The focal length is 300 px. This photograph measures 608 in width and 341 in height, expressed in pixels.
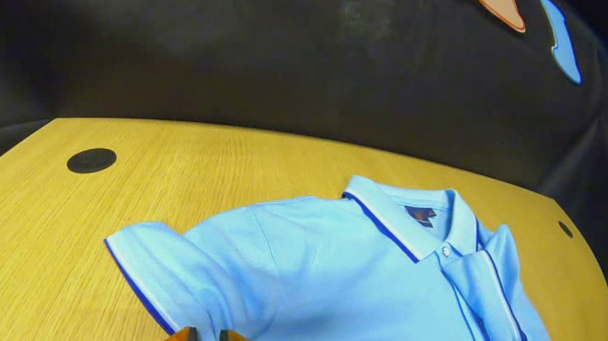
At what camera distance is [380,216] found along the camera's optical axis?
0.837 ft

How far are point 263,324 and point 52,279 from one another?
13.2cm

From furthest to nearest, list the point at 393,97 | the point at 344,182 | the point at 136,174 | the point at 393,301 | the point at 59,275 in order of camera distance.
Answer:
the point at 393,97 → the point at 344,182 → the point at 136,174 → the point at 393,301 → the point at 59,275

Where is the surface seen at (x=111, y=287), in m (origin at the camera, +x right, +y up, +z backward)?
(-0.106, -0.074, -0.126)

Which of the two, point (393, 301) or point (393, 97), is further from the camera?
point (393, 97)

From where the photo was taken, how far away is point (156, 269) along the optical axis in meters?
0.139

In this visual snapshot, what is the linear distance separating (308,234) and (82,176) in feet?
0.672

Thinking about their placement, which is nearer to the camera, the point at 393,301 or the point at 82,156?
the point at 393,301

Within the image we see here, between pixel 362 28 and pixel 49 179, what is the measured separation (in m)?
0.384

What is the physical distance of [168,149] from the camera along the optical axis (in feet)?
0.912

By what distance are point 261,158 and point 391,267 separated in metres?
0.173

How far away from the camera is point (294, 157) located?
32.0cm

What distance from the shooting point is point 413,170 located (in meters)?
0.394

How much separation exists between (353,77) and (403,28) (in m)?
0.110

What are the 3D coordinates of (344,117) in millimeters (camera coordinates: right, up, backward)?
(57, 80, -383)

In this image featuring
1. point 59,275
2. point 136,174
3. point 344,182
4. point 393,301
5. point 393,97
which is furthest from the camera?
point 393,97

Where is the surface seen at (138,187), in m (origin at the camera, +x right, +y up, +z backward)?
(-0.134, -0.012, -0.214)

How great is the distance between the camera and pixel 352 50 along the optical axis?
331mm

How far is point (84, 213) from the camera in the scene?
0.170m

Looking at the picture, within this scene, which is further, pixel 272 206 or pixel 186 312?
pixel 272 206

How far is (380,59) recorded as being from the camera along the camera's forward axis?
0.342 m

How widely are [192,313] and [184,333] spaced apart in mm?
17

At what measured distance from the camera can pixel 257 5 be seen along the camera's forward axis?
11.15 inches
